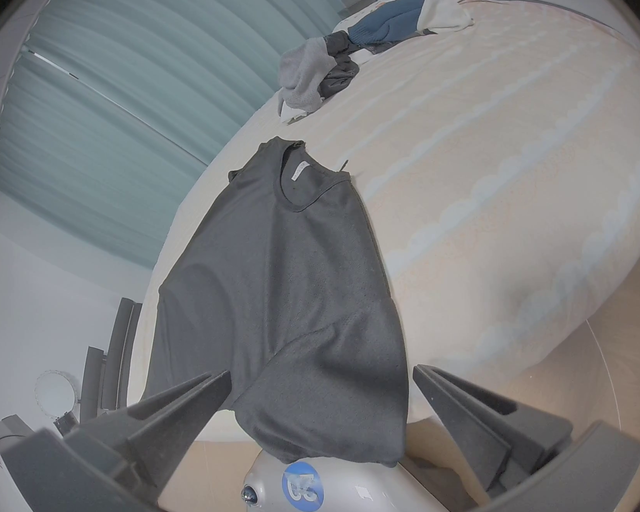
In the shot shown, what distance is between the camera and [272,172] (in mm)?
307

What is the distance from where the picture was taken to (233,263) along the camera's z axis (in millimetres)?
271

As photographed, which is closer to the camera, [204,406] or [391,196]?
[204,406]

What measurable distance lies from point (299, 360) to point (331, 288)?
5.9cm

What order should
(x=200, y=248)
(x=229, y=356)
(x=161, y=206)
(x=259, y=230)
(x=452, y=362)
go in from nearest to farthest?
(x=452, y=362) < (x=229, y=356) < (x=259, y=230) < (x=200, y=248) < (x=161, y=206)

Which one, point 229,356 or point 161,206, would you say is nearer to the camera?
point 229,356

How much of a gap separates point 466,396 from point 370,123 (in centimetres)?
28.6

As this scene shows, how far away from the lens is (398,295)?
0.122 metres

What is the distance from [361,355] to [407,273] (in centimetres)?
6.0

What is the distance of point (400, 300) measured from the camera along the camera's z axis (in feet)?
0.392

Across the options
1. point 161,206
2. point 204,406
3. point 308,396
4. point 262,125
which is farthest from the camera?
point 161,206

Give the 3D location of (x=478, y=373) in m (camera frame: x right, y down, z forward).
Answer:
(0.090, 0.064, 0.083)

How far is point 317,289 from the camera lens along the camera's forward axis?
0.158m

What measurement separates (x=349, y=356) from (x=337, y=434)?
0.184 ft

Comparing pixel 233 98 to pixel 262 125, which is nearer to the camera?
pixel 262 125

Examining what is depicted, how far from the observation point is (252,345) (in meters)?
0.177

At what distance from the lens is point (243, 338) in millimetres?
189

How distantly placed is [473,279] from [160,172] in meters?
2.106

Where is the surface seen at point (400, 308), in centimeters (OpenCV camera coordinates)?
(5.0, 3.2, 11.7)

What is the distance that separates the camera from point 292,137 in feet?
1.207

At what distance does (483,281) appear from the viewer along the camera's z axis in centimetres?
9.3

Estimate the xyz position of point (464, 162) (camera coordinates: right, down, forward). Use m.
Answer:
(0.112, -0.074, 0.129)

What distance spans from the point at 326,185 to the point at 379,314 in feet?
0.470
